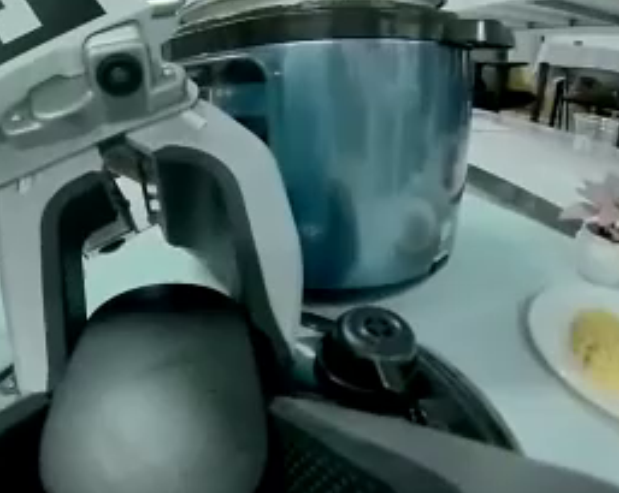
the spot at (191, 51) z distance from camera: 20.5 cm.
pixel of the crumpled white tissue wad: Crumpled white tissue wad not found.
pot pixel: (362, 150)
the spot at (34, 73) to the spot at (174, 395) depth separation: 2.1 cm.
